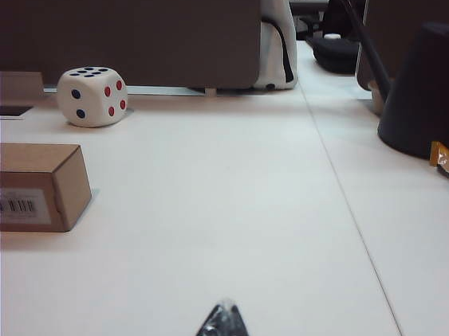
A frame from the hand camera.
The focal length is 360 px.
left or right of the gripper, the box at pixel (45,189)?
left
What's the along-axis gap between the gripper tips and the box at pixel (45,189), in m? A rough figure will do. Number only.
0.21
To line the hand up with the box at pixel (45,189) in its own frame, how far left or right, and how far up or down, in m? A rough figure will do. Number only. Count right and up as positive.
[-0.20, -0.12]
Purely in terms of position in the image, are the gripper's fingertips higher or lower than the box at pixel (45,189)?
lower
